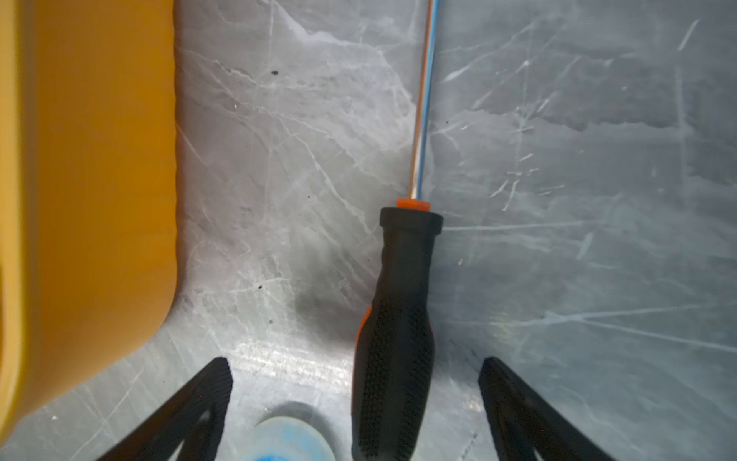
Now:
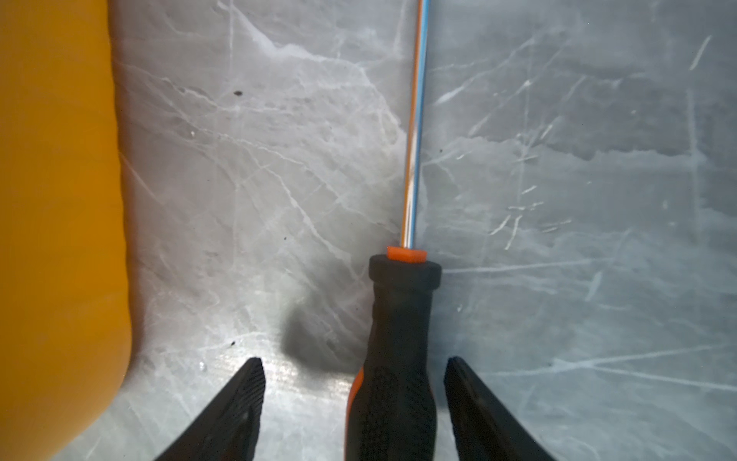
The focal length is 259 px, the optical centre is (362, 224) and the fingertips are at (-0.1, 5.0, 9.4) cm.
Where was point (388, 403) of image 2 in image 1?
[392, 326]
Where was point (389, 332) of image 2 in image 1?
[395, 269]
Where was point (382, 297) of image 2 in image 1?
[390, 242]
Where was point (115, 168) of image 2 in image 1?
[171, 133]
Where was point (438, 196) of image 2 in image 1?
[443, 162]
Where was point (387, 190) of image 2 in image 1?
[398, 156]
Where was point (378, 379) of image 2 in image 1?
[384, 307]
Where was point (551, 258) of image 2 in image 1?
[545, 219]
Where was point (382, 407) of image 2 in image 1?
[387, 328]
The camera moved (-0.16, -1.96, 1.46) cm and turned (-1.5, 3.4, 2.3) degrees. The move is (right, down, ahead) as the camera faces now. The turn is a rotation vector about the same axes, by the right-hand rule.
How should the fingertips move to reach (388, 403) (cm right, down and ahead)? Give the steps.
Same point in image 1: (392, 326)
Lens distortion: small
With the camera's turn undone = (392, 326) rotated by (1.5, -3.4, -2.3) degrees = (380, 317)
Shift in y = 317 − 403 = -86 px
Pixels from centre = 317 − 224 = 93 px
Depth = (focal length × move down − pixels from centre × move ahead) / shift = (259 × (-1.96) − 93 × 1.46) / (-86) = (-507.64 − 135.78) / (-86) = -643.42 / (-86) = 7.5 cm
Right of the camera ≈ 0.8 cm
Down from the camera ≈ 4.9 cm
Offset = (right, down, depth) − fingertips = (0.8, 4.9, 7.5) − (-0.1, 5.0, 9.4) = (0.9, -0.1, -1.9) cm
Between the fingers? maybe
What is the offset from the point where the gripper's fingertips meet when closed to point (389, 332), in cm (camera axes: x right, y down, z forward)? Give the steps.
Same point in image 1: (395, 269)
Lens distortion: small
With the camera's turn undone = (395, 269) rotated by (1.5, -3.4, -2.3) degrees = (381, 261)
Shift in y = 261 − 332 = -71 px
Pixels from centre = 261 − 224 = 37 px
Depth = (focal length × move down − pixels from centre × move ahead) / shift = (259 × (-1.96) − 37 × 1.46) / (-71) = (-507.64 − 54.02) / (-71) = -561.66 / (-71) = 7.9 cm
Right of the camera ≈ 0.9 cm
Down from the camera ≈ 3.1 cm
Offset = (right, down, depth) − fingertips = (0.9, 3.1, 7.9) − (-0.1, 5.0, 9.4) = (1.0, -1.9, -1.5) cm
Between the fingers? no
